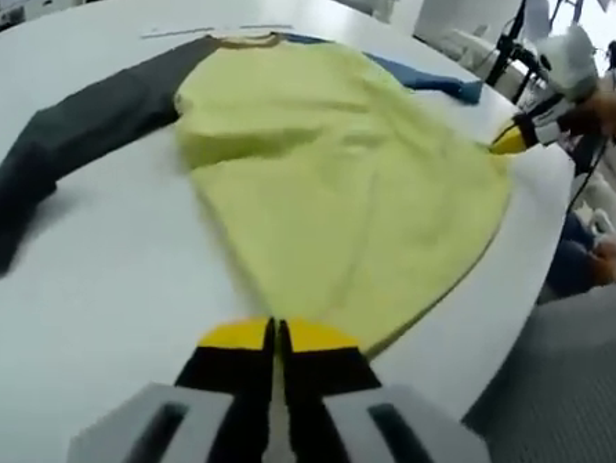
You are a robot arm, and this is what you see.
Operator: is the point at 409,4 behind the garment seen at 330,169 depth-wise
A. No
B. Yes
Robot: B
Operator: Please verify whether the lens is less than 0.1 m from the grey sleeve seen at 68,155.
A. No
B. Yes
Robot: A
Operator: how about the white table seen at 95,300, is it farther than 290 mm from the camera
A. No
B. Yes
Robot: A
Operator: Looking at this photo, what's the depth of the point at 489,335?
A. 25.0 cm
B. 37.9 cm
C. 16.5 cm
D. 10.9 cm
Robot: C
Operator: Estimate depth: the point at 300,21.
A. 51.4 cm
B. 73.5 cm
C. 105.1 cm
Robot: A
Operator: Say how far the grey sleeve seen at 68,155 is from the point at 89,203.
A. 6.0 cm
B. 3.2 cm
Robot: A
